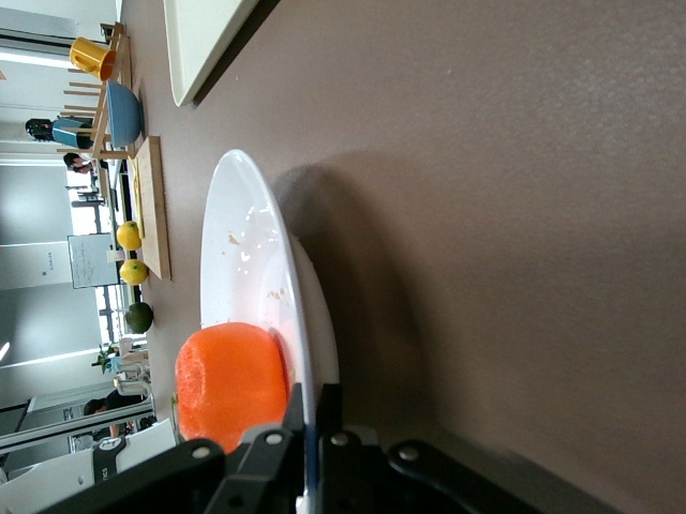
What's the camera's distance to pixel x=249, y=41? Pixel x=249, y=41 sits about 27.1 cm away.
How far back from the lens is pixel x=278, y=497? I'd say 9.8 cm.
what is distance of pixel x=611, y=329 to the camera Somewhere near 9.1 cm.
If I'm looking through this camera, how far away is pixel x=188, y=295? Estimated at 56.3 cm.
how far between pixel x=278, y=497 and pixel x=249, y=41 Estimated: 26.9 cm.
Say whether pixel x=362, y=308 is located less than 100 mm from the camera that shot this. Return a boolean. false
